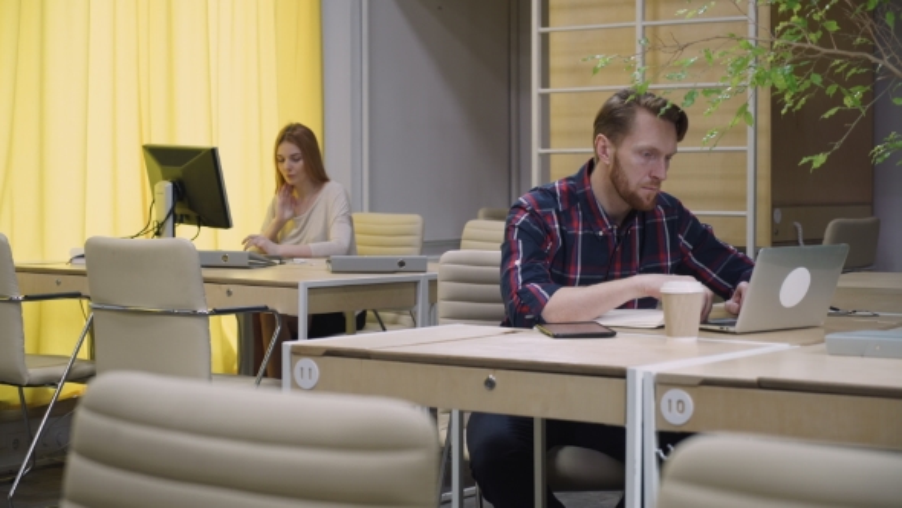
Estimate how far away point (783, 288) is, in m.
2.475
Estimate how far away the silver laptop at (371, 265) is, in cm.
427.0
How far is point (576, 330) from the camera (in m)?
2.404
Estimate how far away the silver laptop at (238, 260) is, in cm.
445.3
